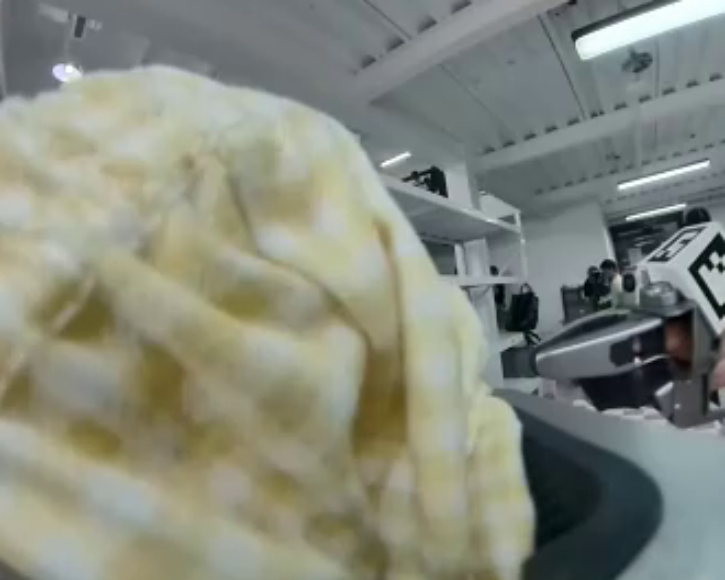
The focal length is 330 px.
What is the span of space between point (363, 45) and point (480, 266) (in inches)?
86.02

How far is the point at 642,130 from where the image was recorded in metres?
2.66

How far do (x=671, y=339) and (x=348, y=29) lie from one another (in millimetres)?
2142

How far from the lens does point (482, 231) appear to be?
251.8cm

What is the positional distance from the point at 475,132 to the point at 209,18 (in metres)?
2.56

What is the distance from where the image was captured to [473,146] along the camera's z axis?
10.546ft

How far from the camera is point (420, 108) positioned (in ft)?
8.16

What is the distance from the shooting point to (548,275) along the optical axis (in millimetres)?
5401

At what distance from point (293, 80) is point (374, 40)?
1.888 feet

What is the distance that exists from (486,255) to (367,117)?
1752mm

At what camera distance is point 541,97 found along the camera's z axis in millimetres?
2242

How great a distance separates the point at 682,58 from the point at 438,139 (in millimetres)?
2245

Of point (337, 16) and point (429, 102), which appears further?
point (429, 102)

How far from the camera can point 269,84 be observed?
5.678ft

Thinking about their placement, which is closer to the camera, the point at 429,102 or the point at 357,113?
the point at 357,113

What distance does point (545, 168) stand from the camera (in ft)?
12.50

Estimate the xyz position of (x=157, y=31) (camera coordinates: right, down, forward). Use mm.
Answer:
(-1058, -1195, 1199)

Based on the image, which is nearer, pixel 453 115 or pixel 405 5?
pixel 405 5

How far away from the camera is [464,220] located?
2085 mm

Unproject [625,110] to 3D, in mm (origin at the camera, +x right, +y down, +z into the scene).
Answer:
(2515, -1635, 2279)

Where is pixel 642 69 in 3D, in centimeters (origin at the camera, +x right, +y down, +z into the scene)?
(167.3, -126.3, 127.7)
